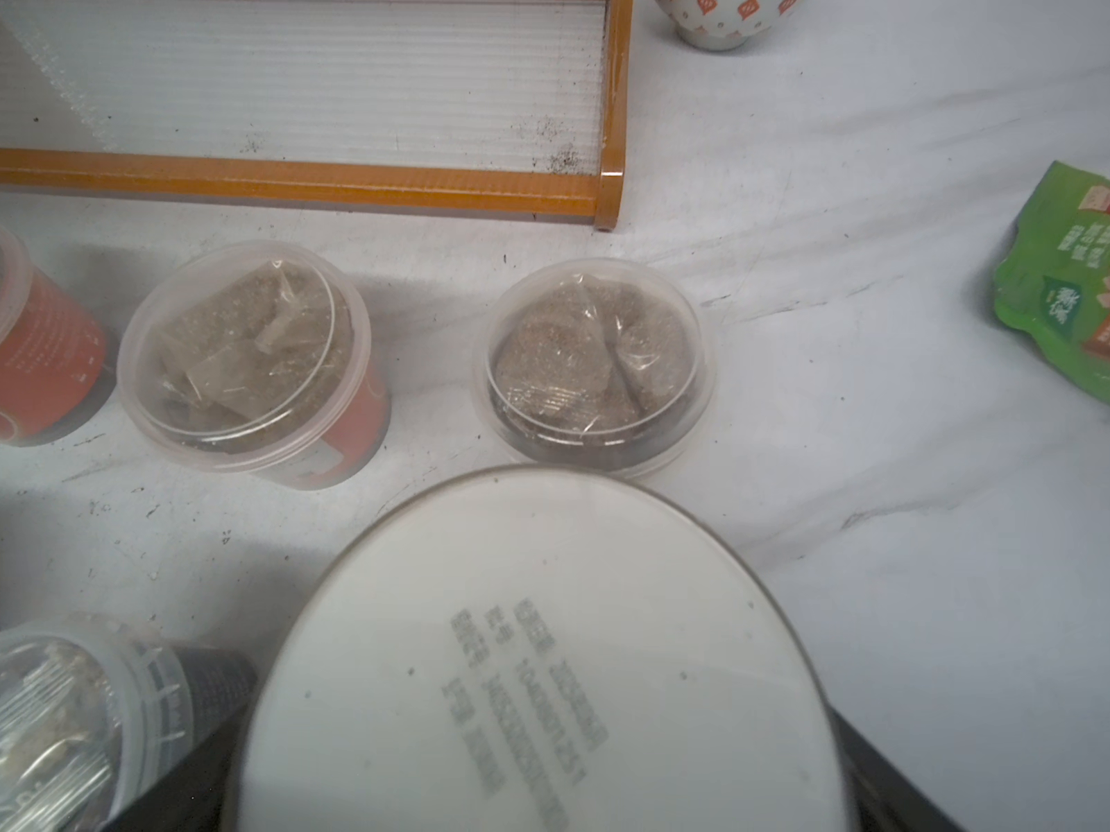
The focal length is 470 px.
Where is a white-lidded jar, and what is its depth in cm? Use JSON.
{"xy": [251, 385], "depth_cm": 15.2}
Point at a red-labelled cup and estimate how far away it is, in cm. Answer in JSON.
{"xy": [1, 371], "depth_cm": 17.5}
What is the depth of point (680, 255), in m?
0.242
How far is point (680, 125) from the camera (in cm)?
27.9
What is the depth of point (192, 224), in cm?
25.8
